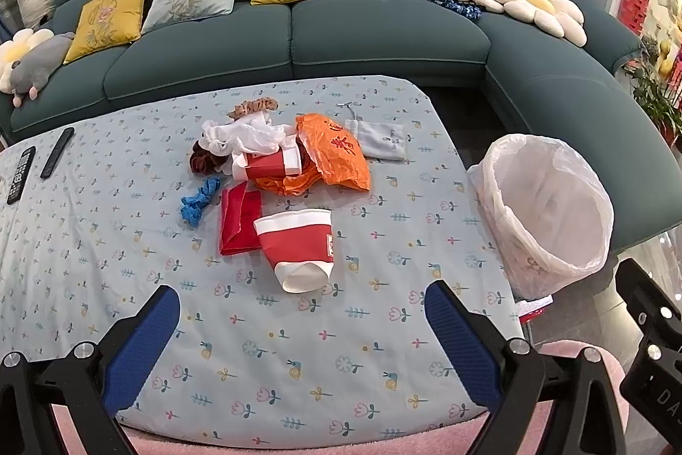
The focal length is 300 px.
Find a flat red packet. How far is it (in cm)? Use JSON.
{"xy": [238, 228], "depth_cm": 33.3}
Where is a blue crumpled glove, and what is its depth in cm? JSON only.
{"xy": [199, 201], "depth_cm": 39.3}
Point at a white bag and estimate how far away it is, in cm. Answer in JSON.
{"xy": [549, 216], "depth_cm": 42.0}
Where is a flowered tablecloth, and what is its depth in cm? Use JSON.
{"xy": [102, 246], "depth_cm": 37.4}
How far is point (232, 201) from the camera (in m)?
0.367
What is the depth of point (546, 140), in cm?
38.1
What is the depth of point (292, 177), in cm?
39.2
